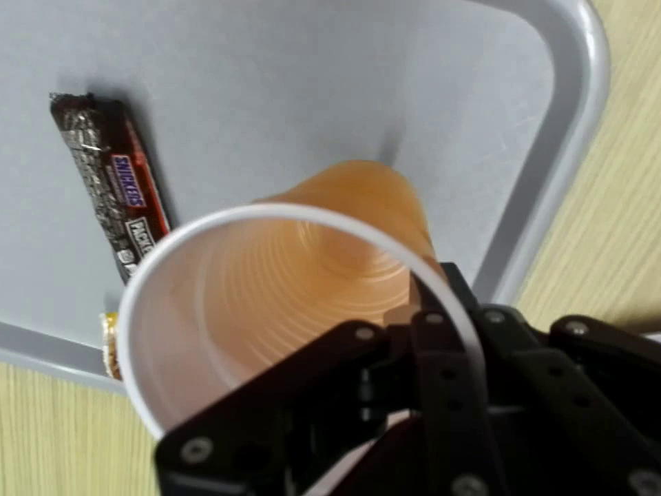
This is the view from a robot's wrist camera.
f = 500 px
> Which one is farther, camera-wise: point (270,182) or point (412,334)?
point (270,182)
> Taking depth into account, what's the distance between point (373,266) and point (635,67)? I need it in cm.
15.8 centimeters
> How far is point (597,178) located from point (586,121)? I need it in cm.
4.2 centimeters
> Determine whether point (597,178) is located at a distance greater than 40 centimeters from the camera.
no
